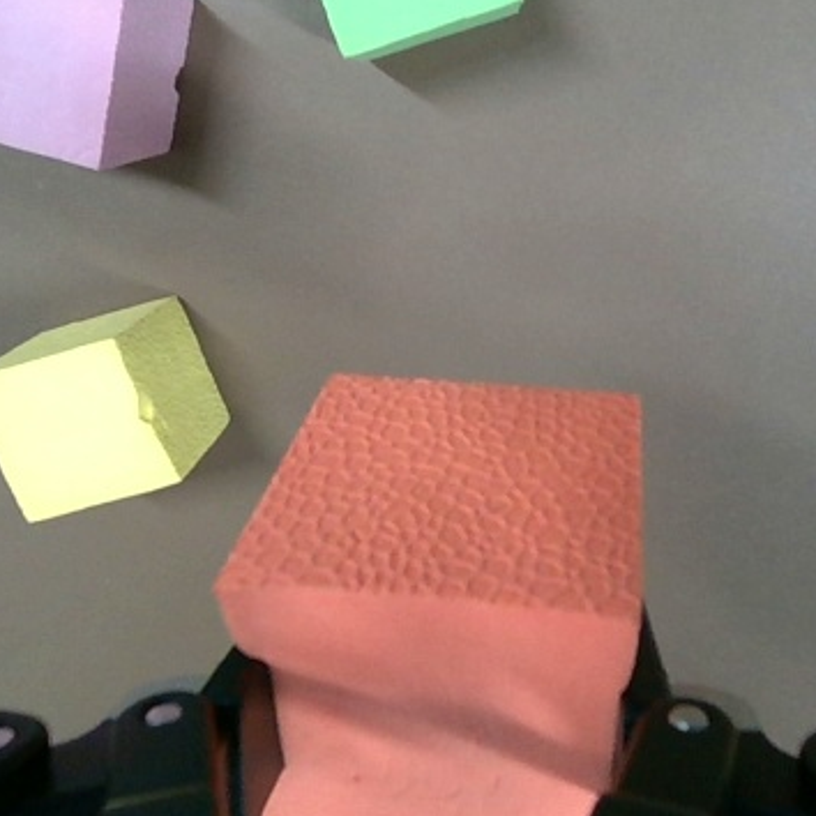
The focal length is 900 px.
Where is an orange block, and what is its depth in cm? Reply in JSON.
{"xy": [434, 570], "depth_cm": 11.7}
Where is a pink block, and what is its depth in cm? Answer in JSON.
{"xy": [54, 58], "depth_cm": 28.3}
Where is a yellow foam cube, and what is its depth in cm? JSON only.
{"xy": [100, 411], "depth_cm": 31.9}
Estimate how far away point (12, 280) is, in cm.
36.7
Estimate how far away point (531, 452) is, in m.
0.140
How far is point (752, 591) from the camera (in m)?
0.399
